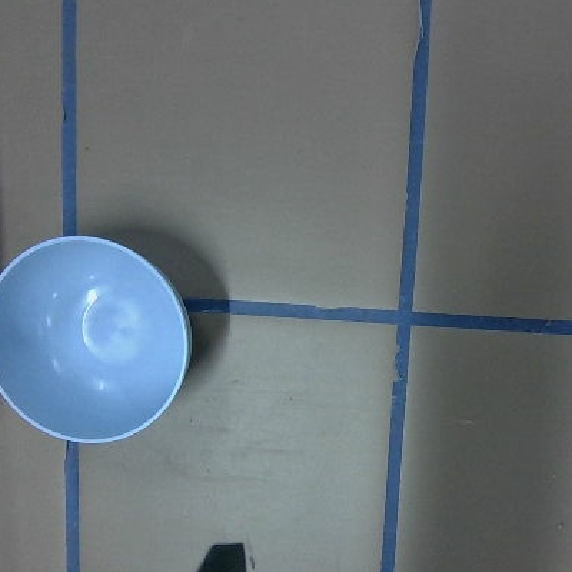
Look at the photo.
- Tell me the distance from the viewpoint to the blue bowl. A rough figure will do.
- The depth is 48cm.
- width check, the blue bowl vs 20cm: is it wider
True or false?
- false
